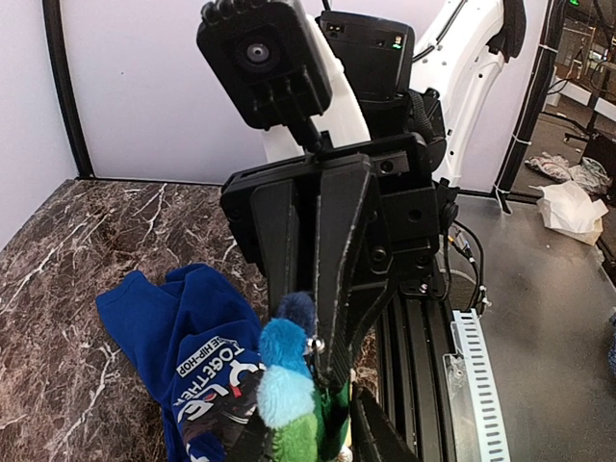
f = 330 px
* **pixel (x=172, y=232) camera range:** 21 inches
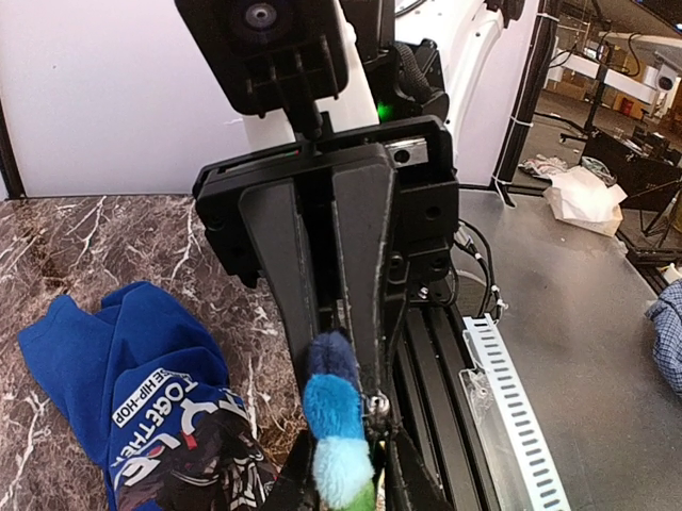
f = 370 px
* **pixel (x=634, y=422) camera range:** 11 inches
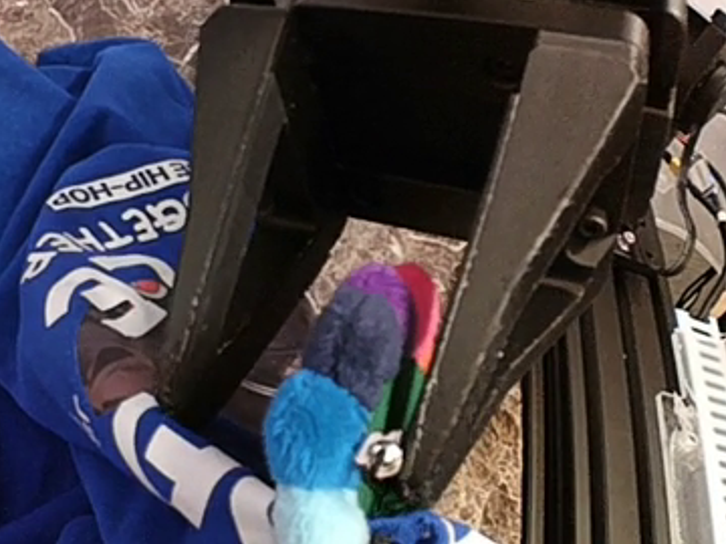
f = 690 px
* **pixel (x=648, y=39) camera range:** 4 inches
